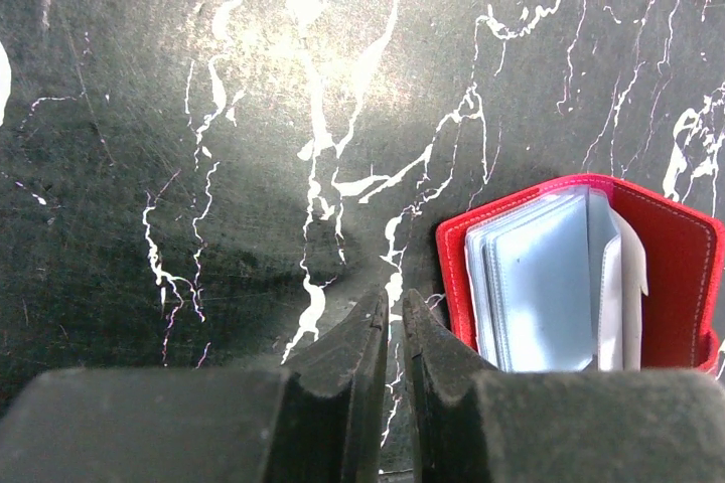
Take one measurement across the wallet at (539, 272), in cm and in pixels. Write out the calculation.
True size ≈ 10.4 cm
Endpoints: (442, 272), (720, 273)
Apparent size = √((720 - 442)² + (273 - 272)²) = 278 px
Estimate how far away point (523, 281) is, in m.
0.186
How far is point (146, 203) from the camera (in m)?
0.131
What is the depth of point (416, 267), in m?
0.183
